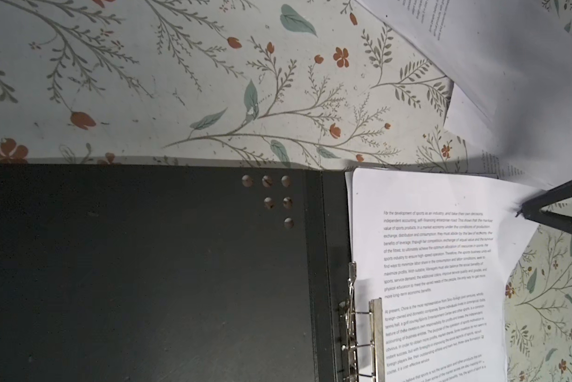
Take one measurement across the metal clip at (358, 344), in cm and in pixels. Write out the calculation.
Physical span: about 3.4 cm
Edges: (341, 345), (383, 343)
Span in pixels = sqrt((383 - 341)^2 + (345 - 343)^2) = 42 px
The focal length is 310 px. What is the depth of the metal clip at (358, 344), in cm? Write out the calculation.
Distance = focal length * physical span / span in pixels = 310 * 3.4 / 42 = 25.1 cm
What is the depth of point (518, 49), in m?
0.389
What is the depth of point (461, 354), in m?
0.330
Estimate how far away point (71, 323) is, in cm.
17.8
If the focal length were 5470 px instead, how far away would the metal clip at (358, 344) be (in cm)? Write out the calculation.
Distance = focal length * physical span / span in pixels = 5470 * 3.4 / 42 = 442.8 cm
